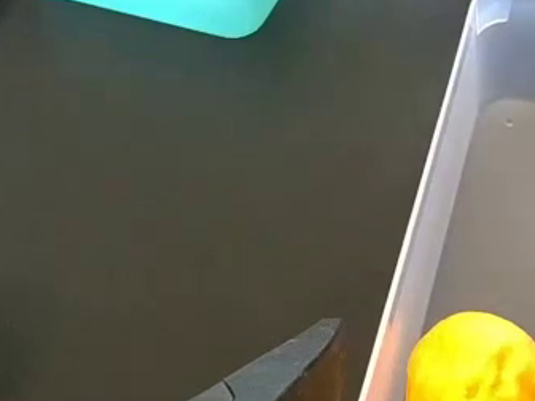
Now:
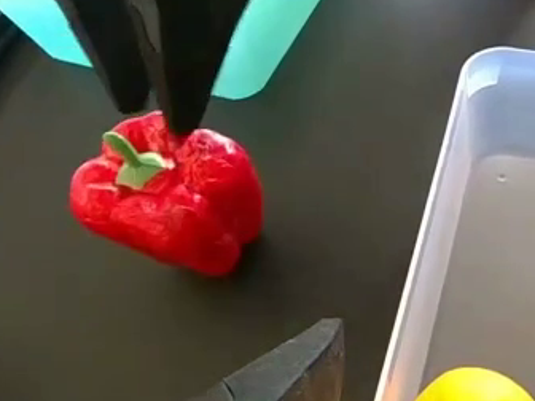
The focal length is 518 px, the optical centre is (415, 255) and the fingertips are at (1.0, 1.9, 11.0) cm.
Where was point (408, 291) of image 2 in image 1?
[409, 241]
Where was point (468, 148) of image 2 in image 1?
[475, 91]
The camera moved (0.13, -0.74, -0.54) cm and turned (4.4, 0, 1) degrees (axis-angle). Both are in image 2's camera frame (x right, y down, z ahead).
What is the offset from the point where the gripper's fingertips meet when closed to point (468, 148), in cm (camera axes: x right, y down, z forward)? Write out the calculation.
In image 1: (475, 91)
Lens distortion: small, but the point shifts too little to triangulate reliably
Depth ≈ 27.6 cm
Right of the camera = (x - centre x) × depth / focal length = (468 - 415) × 27.6 / 518 = 2.8 cm
Down from the camera = (y - centre y) × depth / focal length = (148 - 255) × 27.6 / 518 = -5.7 cm
From the fingertips = (right, down, depth) - fingertips = (2.8, -5.7, 27.6) - (1.0, 1.9, 11.0) = (1.8, -7.6, 16.6) cm
Between the fingers? no
